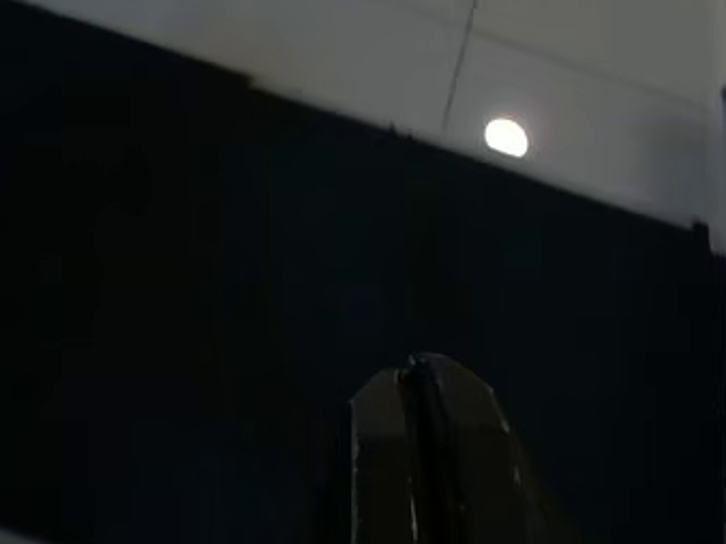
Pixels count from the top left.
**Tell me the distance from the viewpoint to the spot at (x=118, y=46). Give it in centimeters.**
Depth: 88.2 cm.

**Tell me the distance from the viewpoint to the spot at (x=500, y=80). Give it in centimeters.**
It's 95.6 cm away.

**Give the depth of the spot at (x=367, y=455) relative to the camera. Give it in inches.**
It's about 3.3 in away.

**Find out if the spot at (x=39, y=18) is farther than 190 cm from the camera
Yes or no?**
No

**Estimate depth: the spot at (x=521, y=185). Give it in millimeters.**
About 898 mm.

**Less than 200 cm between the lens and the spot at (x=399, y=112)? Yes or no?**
Yes

